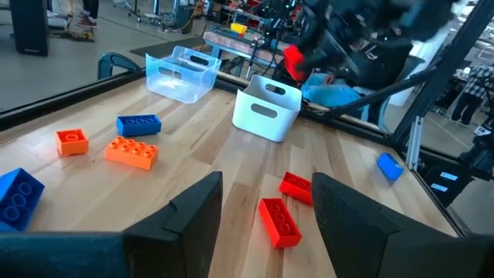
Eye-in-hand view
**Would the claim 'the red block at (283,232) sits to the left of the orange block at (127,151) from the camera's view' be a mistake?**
yes

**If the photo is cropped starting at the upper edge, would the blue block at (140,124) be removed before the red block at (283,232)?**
yes

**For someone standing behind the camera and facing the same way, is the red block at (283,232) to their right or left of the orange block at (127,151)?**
right

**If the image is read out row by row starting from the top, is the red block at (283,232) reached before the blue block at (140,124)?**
no

